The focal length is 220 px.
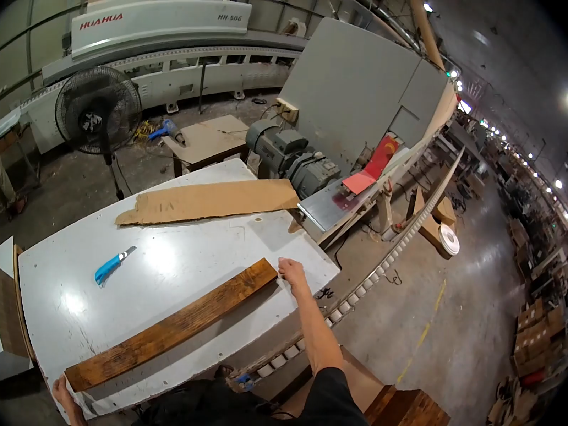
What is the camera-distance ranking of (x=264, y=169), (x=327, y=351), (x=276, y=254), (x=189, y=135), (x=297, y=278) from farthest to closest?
(x=264, y=169) → (x=189, y=135) → (x=276, y=254) → (x=297, y=278) → (x=327, y=351)

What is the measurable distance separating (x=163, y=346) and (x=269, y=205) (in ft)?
2.106

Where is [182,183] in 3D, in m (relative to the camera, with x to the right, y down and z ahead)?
(-0.419, -0.126, 0.841)

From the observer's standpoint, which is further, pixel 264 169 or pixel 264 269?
pixel 264 169

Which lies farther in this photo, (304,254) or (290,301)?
(304,254)

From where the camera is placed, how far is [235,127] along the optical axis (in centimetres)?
152.6

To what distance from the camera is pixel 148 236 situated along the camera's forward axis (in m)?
0.664

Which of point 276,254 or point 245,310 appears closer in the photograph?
point 245,310

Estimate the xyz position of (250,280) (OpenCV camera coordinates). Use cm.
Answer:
(-9.6, 19.7, 62.1)

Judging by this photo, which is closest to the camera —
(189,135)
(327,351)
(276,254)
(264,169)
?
(327,351)

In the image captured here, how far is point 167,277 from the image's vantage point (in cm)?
61.2

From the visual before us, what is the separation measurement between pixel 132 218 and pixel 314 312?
681mm

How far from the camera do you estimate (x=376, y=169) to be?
0.971 m

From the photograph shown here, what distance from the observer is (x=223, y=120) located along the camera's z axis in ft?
4.821

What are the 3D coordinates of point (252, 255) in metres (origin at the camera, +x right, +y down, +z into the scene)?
(-0.108, 0.146, 0.744)

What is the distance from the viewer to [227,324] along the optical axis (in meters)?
0.582

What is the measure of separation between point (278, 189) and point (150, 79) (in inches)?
97.27

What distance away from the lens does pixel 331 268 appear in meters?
0.800

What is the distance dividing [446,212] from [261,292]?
3232mm

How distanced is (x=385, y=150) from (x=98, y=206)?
7.282 ft

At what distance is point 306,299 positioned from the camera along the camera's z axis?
20.77 inches

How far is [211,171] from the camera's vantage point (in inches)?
36.54

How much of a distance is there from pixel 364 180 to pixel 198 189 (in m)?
0.716
